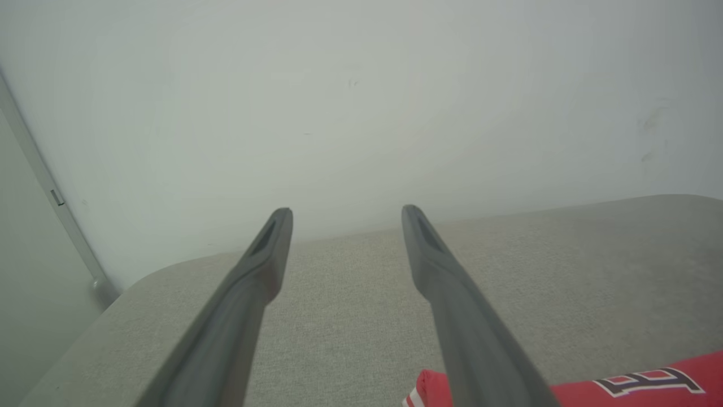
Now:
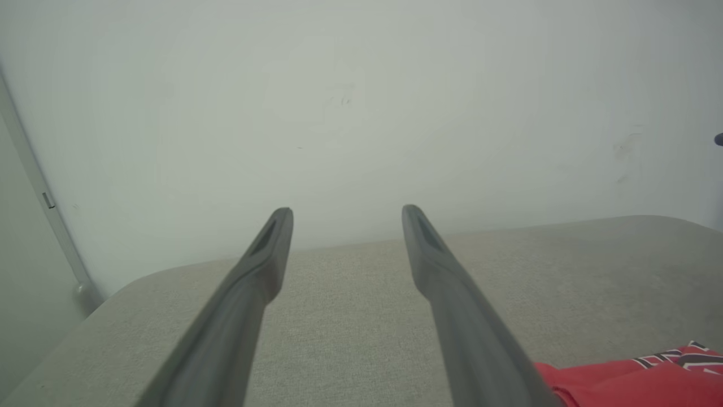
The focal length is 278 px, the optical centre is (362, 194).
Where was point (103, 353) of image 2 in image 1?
[116, 352]
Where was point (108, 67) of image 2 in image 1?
[106, 58]
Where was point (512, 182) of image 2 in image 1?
[530, 164]
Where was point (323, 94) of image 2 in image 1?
[329, 76]
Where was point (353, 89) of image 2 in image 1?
[361, 70]
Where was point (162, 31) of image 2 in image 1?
[159, 17]
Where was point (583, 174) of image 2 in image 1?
[605, 153]
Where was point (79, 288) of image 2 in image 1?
[94, 284]
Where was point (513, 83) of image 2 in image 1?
[531, 57]
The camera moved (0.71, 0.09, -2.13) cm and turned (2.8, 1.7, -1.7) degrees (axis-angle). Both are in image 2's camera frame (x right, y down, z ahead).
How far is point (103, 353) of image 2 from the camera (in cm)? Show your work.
Match in image 1: (116, 352)
Lens distortion: too large to triangulate
Depth by eye ≈ 30.7 cm
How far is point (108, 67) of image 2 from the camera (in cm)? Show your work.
Match in image 1: (106, 58)
Lens distortion: too large to triangulate
Depth by eye ≈ 52.1 cm
